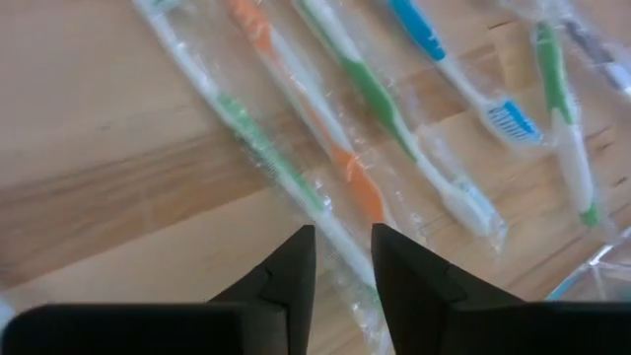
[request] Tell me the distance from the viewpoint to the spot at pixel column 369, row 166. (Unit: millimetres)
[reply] about 152 mm
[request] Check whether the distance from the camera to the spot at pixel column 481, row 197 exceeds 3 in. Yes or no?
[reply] yes
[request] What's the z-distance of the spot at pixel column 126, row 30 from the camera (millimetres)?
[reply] about 122 mm
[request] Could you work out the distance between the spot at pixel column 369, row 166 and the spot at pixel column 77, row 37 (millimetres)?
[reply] about 127 mm
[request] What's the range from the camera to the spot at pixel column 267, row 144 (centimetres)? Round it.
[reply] about 13 cm
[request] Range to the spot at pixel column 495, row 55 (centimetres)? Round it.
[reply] about 18 cm
